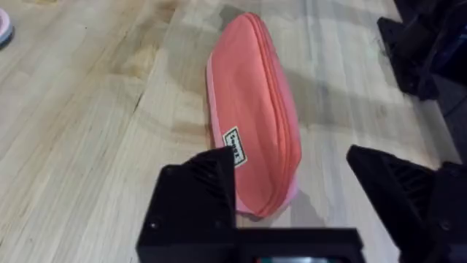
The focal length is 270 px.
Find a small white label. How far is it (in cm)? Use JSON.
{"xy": [241, 161], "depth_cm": 23.8}
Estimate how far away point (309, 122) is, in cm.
35.3
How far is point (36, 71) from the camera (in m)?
0.297
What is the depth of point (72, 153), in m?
0.258
